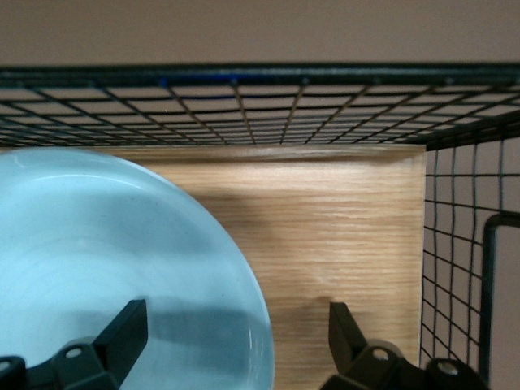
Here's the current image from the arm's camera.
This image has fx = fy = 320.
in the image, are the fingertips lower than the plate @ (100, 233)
Yes
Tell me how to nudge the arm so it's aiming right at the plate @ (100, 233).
Left: 66 millimeters, up: 43 millimeters
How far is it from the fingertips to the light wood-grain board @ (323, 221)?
63 millimeters
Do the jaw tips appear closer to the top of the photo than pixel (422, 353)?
Yes
